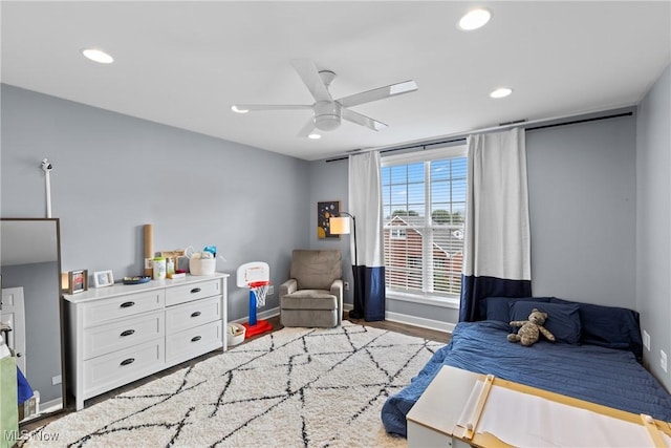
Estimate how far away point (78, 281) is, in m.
2.514
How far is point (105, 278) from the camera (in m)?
2.732
